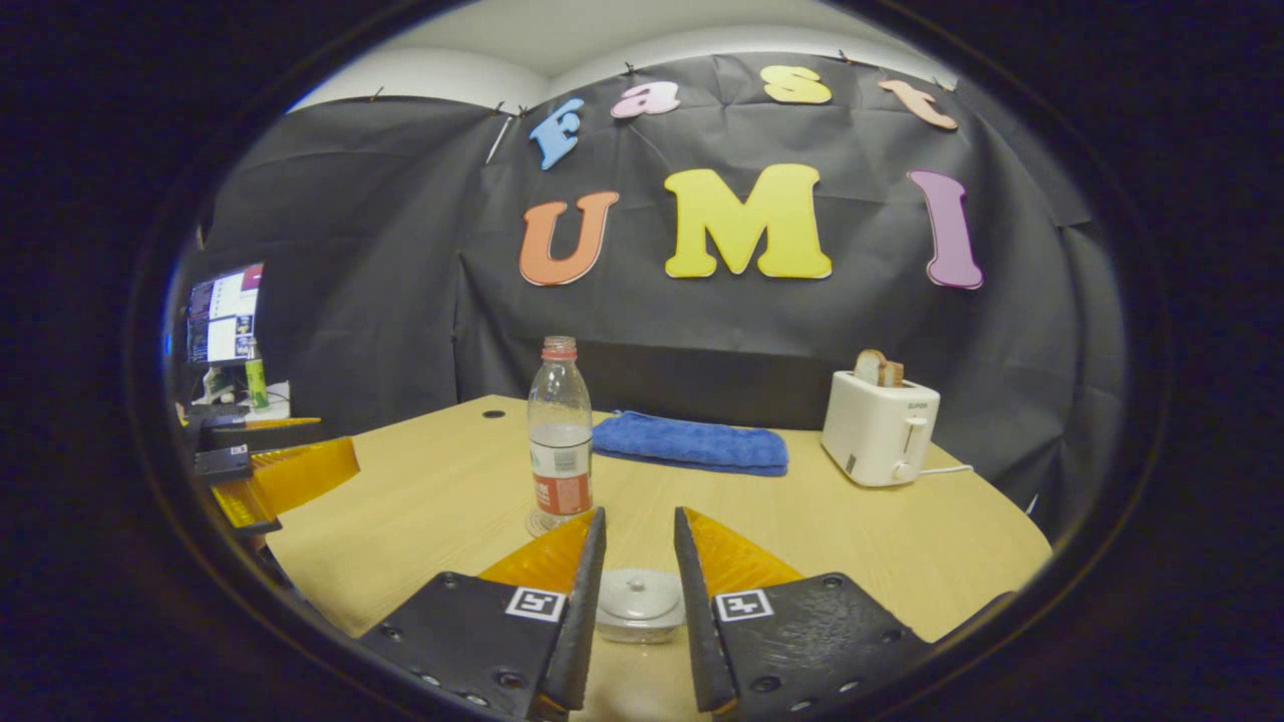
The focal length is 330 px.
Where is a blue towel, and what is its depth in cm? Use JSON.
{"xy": [639, 437], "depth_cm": 52.3}
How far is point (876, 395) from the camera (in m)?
0.379
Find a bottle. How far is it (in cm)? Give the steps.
Position in the image: (559, 409)
Opposite edges: (530, 434), (591, 434)
Size in the image = 591 - 530 = 61 px
True size: about 5.3 cm
Depth = focal length * true size / size in the image = 330 * 5.3 / 61 = 28.7 cm
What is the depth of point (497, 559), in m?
0.251
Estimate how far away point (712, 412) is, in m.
0.736
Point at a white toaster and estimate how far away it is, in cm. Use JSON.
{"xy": [880, 417], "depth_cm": 37.1}
